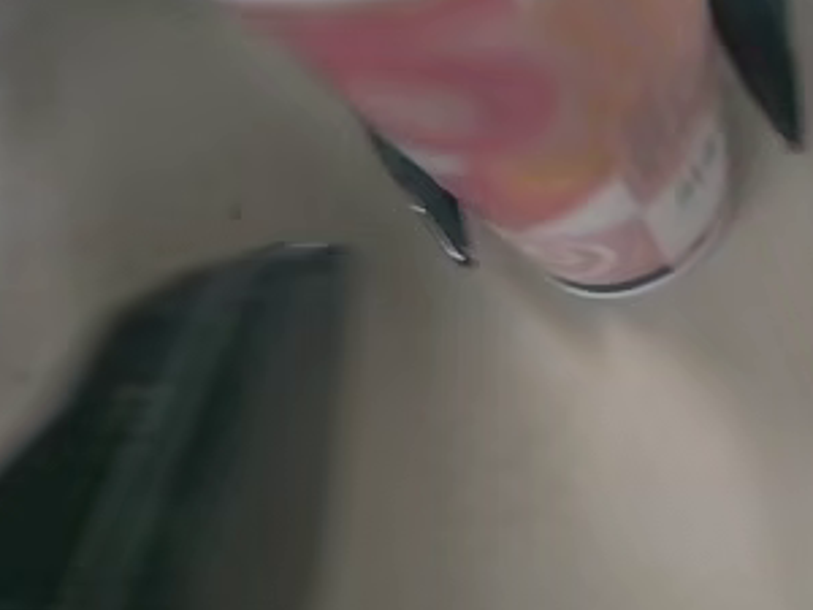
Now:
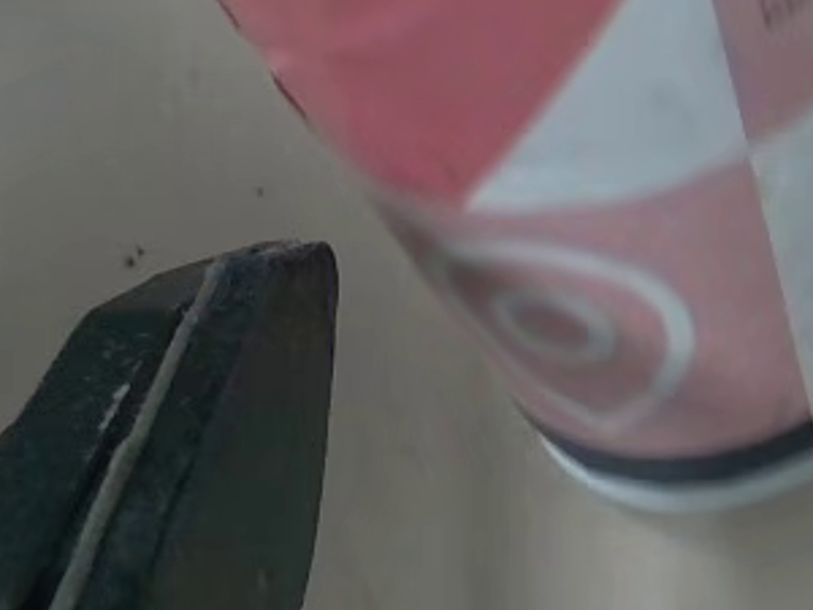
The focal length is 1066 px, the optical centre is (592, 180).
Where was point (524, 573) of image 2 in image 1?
[507, 351]
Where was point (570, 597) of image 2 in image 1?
[534, 358]
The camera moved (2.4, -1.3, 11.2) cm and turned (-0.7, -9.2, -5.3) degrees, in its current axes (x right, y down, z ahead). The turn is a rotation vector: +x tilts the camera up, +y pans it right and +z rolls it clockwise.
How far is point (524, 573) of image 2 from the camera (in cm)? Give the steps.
Same point in image 1: (507, 351)
Lens distortion: small
With the camera's turn undone = (507, 351) rotated by (0.7, 9.2, 5.3) degrees = (663, 337)
Disparity in y = 337 - 573 = -236 px
Pixels from centre = 337 - 180 = 157 px
Depth = (focal length * move down - pixels from centre * move ahead) / disparity = (1066 * (-1.3) - 157 * 11.2) / (-236) = (-1385.8 - 1758.4) / (-236) = -3144.2 / (-236) = 13.3 cm
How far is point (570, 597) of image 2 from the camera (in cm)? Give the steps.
Same point in image 1: (534, 358)
Lens distortion: small
With the camera's turn undone = (534, 358) rotated by (0.7, 9.2, 5.3) degrees = (690, 347)
Disparity in y = 347 - 597 = -250 px
Pixels from centre = 347 - 180 = 167 px
Depth = (focal length * move down - pixels from centre * move ahead) / disparity = (1066 * (-1.3) - 167 * 11.2) / (-250) = (-1385.8 - 1870.4) / (-250) = -3256.2 / (-250) = 13.0 cm
